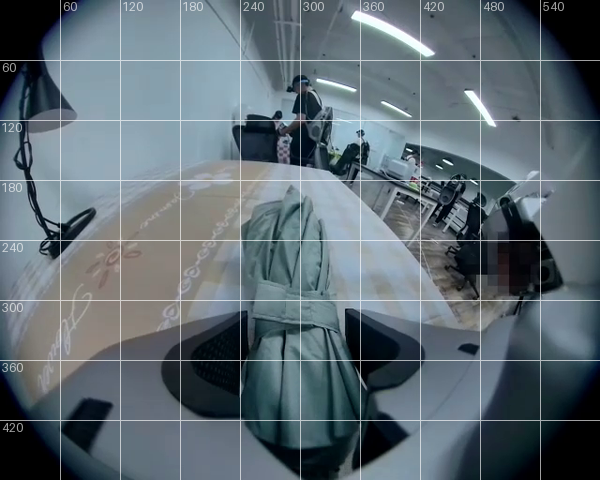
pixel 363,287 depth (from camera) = 15.7 centimetres.
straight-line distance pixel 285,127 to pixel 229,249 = 159.7 centimetres.
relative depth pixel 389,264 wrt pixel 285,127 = -103.4 centimetres.
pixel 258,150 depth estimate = 116.5 centimetres.
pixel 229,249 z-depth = 17.4 centimetres.
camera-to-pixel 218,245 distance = 17.7 centimetres.
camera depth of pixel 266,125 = 109.8 centimetres.
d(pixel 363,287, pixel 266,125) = 153.8 centimetres.
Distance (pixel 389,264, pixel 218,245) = 25.1 centimetres.
